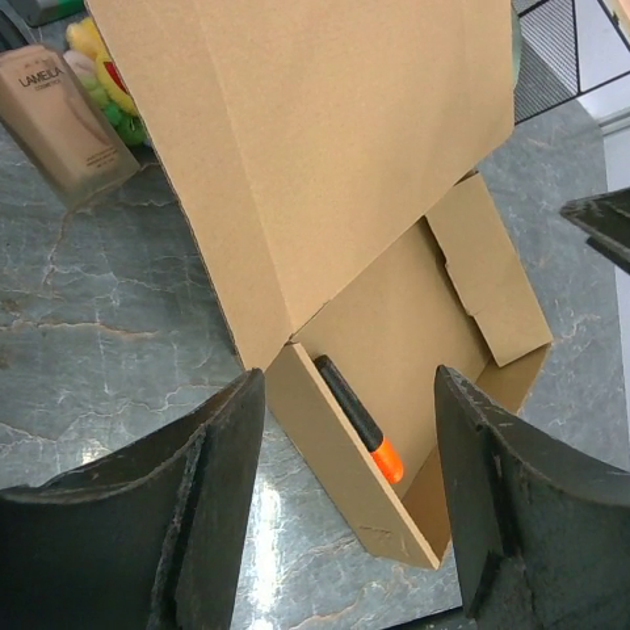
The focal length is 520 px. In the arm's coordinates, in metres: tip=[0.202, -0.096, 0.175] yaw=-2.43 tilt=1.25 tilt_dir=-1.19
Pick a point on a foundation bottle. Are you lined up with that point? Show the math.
Foundation bottle: pixel (33, 91)
Spot straight below the gripper: (124, 407)
Error right in the image: about -0.068 m
Error up in the image: about 0.135 m
Image right, in the arm's axes = (cos(yaw), sin(yaw)) = (cos(-2.43), sin(-2.43)) = (-0.757, -0.653)
Image up, in the arm's axes = (-sin(yaw), cos(yaw)) = (0.653, -0.757)
Move = error right * image right + error up * image up = -0.068 * (-0.757, -0.653) + 0.135 * (0.653, -0.757) = (0.140, -0.058) m
Target = tip + move = (0.202, -0.096) + (0.140, -0.058) = (0.342, -0.154) m
Length of the move = sqrt(0.140^2 + (-0.058)^2) = 0.152 m
Lined up (within 0.02 m)? 0.152 >= 0.02, so no
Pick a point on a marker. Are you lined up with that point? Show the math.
Marker: pixel (379, 446)
Spot straight below the gripper: (124, 407)
Error right in the image: about 0.167 m
Error up in the image: about -0.021 m
Image right, in the arm's axes = (cos(yaw), sin(yaw)) = (cos(-2.43), sin(-2.43)) = (-0.757, -0.653)
Image up, in the arm's axes = (-sin(yaw), cos(yaw)) = (0.653, -0.757)
Move = error right * image right + error up * image up = 0.167 * (-0.757, -0.653) + (-0.021) * (0.653, -0.757) = (-0.140, -0.093) m
Target = tip + move = (0.202, -0.096) + (-0.140, -0.093) = (0.062, -0.189) m
Length of the move = sqrt((-0.140)^2 + (-0.093)^2) = 0.168 m
Lined up (within 0.02 m)? 0.168 >= 0.02, so no
